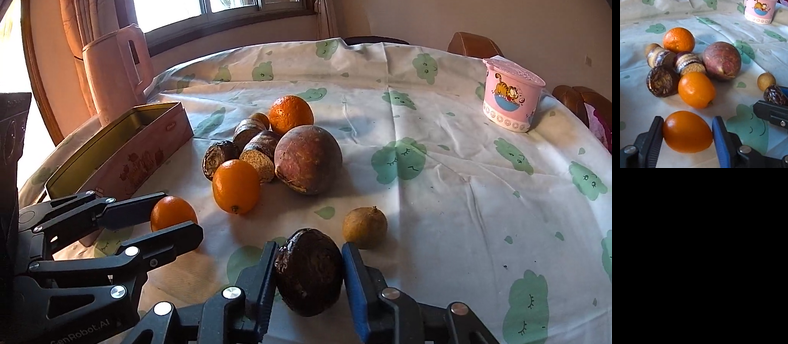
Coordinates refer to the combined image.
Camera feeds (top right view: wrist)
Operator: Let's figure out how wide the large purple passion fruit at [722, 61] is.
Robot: ~4.3 cm.
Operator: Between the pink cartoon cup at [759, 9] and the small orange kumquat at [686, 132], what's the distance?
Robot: ~38.9 cm.
